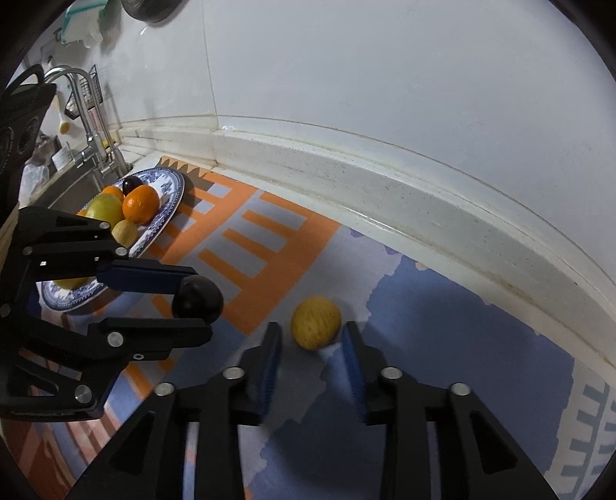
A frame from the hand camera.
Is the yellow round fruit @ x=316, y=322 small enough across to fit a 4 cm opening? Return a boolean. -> True
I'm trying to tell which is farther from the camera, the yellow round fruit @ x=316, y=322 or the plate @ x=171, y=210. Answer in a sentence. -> Between the plate @ x=171, y=210 and the yellow round fruit @ x=316, y=322, the one that lies farther from the camera is the plate.
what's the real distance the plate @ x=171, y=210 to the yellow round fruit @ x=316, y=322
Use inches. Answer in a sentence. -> The yellow round fruit @ x=316, y=322 lies at a distance from the plate @ x=171, y=210 of about 6.5 in.
